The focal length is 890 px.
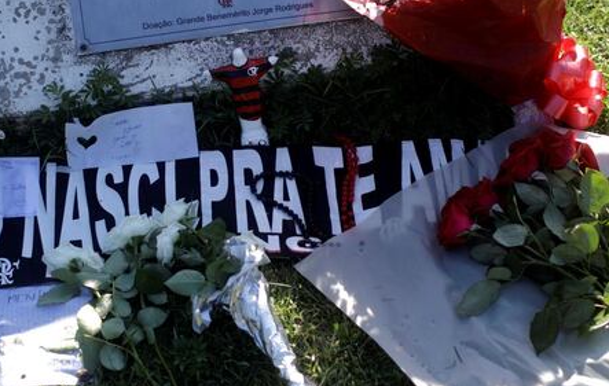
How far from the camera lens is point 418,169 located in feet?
9.89

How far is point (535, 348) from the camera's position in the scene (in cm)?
255

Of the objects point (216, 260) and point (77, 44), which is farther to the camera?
point (77, 44)

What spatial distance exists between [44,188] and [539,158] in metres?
1.62

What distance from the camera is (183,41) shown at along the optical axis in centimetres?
316

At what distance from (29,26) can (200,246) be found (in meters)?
1.10

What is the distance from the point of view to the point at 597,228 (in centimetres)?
264

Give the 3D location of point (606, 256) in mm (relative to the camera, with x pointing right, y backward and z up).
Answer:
(891, -2628, -186)

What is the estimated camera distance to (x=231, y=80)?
3007 millimetres

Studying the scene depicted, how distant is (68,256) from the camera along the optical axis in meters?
2.64

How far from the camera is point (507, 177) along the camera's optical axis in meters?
2.77

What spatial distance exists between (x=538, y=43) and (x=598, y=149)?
1.41 feet

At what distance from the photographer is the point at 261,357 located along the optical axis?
8.70ft

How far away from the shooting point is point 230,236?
273 cm

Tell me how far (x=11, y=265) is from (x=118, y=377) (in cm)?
52

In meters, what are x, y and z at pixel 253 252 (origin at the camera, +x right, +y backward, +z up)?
(-0.15, -2.64, -0.17)

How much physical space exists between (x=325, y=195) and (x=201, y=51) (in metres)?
0.70

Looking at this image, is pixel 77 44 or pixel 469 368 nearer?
pixel 469 368

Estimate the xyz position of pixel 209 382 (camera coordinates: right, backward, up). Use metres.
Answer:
(-0.28, -2.61, -0.55)

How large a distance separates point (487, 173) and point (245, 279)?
911 millimetres
